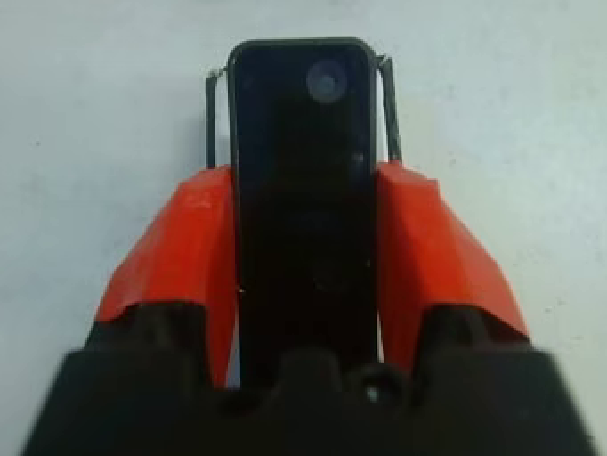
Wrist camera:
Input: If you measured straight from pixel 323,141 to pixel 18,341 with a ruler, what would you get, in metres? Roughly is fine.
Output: 0.10 metres
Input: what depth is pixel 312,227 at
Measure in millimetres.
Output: 114 millimetres
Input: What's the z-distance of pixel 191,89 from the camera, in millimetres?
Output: 158 millimetres
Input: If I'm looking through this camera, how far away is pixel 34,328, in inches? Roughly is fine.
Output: 6 inches
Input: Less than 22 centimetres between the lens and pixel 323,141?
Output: yep
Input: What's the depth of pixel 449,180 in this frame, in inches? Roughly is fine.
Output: 6 inches
